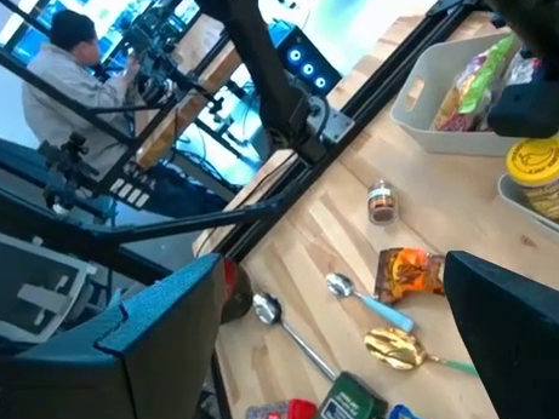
<question>What's the depth to the surface at column 200, row 133? No need to be exact.</question>
<answer>about 2.8 m</answer>
<question>Checking: how far is the surface at column 223, row 135 from my camera right now? No need to be exact.</question>
<answer>about 2.9 m</answer>
<question>So how far away from us is the surface at column 490, row 177 in this picture? No need to be exact.</question>
<answer>about 0.5 m</answer>
<question>I need to know: is the surface at column 491, row 277 over 0.1 m from the camera?</question>
<answer>no</answer>
<question>In this picture, how far from the camera is the surface at column 320, row 12? No need to be exact.</question>
<answer>about 3.4 m</answer>
